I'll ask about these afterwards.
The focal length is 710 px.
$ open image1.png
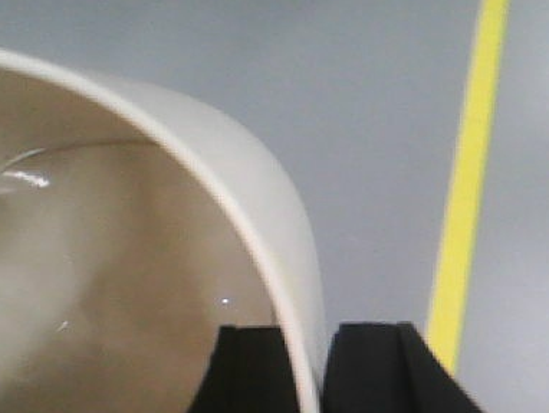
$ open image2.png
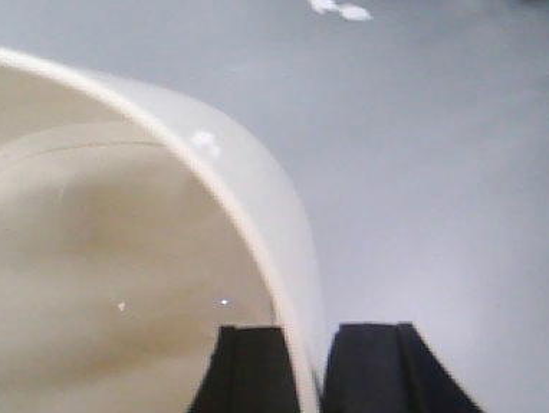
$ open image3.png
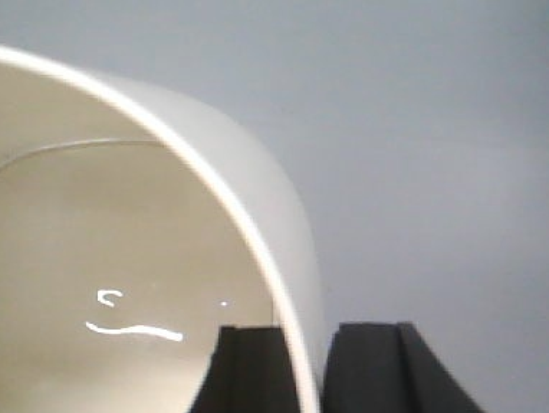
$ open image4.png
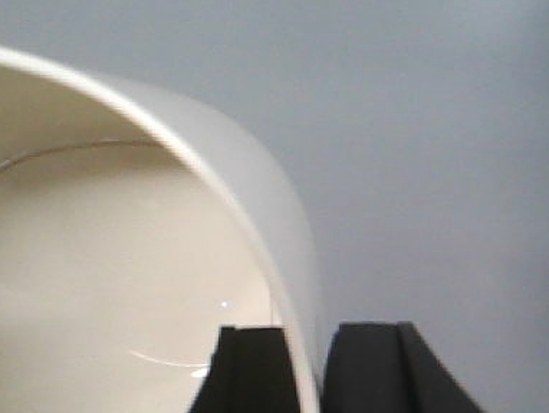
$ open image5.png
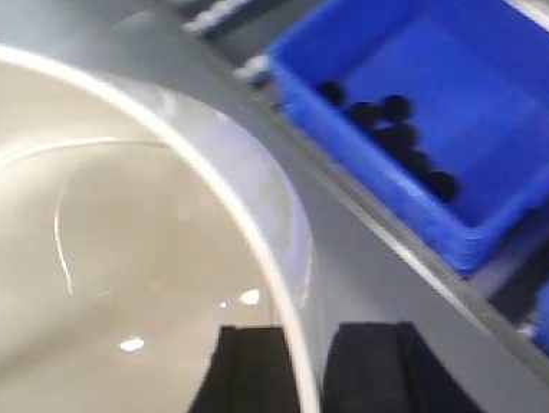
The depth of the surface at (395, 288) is 125.3 centimeters.
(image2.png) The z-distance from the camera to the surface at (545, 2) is 159.1 centimeters.
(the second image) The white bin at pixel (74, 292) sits 23.4 centimeters from the camera.
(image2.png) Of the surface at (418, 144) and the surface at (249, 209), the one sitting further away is the surface at (418, 144).
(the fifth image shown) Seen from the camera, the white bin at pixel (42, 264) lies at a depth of 19.2 centimeters.
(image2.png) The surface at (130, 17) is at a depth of 161.9 centimeters.
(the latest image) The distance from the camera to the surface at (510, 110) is 99.2 centimeters.
